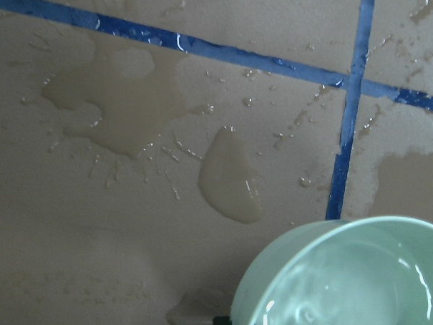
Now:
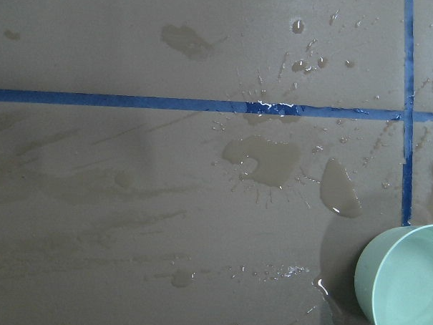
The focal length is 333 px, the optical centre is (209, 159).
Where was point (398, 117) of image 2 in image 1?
[339, 82]
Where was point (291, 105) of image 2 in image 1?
[173, 33]
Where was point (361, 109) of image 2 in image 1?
[285, 61]
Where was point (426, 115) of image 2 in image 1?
[382, 88]
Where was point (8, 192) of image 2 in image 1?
out of view
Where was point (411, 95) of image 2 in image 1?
[364, 55]
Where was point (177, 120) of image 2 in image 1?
out of view
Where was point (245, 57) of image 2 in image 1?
out of view
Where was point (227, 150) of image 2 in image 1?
[53, 84]
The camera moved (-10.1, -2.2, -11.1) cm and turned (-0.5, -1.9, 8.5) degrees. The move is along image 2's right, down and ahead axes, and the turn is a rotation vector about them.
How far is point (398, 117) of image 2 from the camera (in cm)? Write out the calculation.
In image 1: (339, 82)
Lens distortion: small
With the camera's turn undone = (339, 82) rotated by (0.5, 1.9, -8.5) degrees = (339, 58)
Parallax in x = 339 - 398 = -59 px
Pixels from centre = 339 - 209 = 130 px
Depth = (focal length * move right - pixels from centre * move ahead) / parallax = (333 * (-10.1) - 130 * (-11.1)) / (-59) = (-3363.3 - (-1443)) / (-59) = -1920.3 / (-59) = 32.5 cm
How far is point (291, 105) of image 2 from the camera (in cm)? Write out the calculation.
In image 1: (173, 33)
Lens distortion: small
With the camera's turn undone = (173, 33) rotated by (0.5, 1.9, -8.5) degrees = (166, 36)
Parallax in x = 166 - 291 = -125 px
Pixels from centre = 166 - 209 = -43 px
Depth = (focal length * move right - pixels from centre * move ahead) / parallax = (333 * (-10.1) - (-43) * (-11.1)) / (-125) = (-3363.3 - 477.3) / (-125) = -3840.6 / (-125) = 30.7 cm
